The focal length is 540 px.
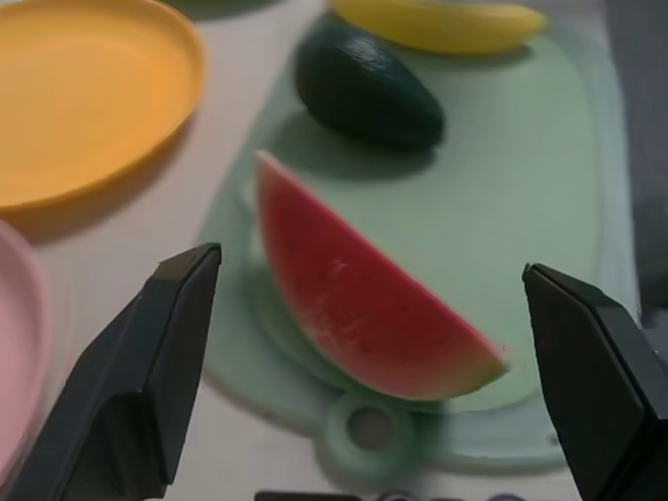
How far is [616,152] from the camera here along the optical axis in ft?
1.057

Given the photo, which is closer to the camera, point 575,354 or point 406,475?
point 575,354

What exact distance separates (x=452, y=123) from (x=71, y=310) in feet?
0.798

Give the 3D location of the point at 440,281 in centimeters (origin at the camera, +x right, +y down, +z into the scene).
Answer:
(5.4, 1.6, 27.5)

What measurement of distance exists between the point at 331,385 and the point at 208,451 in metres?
0.060

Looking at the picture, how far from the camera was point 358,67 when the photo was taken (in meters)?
0.292

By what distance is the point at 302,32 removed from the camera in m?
0.394

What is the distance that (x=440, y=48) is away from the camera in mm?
369

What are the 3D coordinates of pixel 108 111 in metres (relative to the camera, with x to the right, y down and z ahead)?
(-0.145, -0.090, 0.343)

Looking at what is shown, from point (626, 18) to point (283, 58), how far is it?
5.209ft

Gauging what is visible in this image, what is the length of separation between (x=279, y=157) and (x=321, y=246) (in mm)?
117

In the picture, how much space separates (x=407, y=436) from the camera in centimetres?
22.6

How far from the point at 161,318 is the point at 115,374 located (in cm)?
1.4

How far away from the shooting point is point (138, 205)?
11.98 inches

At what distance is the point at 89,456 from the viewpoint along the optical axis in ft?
0.237

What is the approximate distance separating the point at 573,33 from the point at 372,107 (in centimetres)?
19.5

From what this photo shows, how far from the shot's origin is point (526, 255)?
0.928ft

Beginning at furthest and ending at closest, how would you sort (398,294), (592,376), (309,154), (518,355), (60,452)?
1. (309,154)
2. (518,355)
3. (398,294)
4. (592,376)
5. (60,452)

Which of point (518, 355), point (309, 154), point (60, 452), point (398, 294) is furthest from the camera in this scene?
point (309, 154)

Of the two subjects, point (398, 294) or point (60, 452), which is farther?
point (398, 294)

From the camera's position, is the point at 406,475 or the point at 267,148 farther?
the point at 267,148

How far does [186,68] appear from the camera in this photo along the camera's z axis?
0.361 metres

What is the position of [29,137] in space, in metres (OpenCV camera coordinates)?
(-0.189, -0.071, 0.330)
